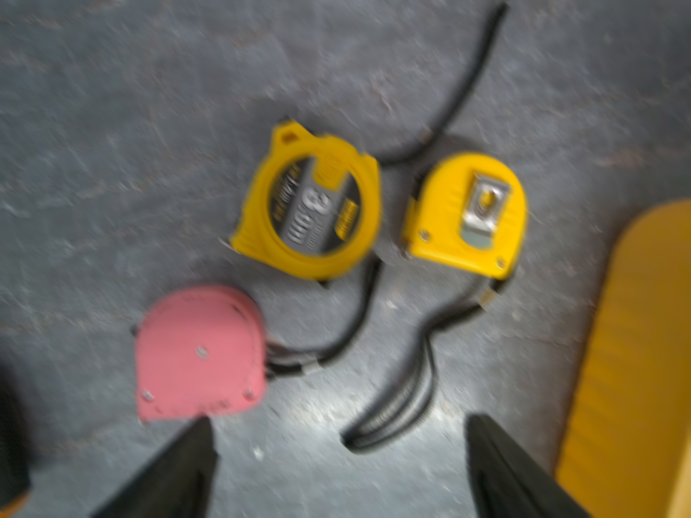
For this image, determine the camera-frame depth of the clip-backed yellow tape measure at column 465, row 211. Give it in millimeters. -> Approx. 147 millimetres.
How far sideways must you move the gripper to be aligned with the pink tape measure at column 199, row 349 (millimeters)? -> Left 64 millimetres.
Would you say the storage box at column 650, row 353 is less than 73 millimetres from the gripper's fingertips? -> No.
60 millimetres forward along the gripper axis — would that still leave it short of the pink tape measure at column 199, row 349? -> No.
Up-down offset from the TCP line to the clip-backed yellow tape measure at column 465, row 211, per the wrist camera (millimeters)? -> Up 43 millimetres.
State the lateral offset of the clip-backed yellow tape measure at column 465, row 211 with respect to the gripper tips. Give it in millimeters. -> Right 62 millimetres.
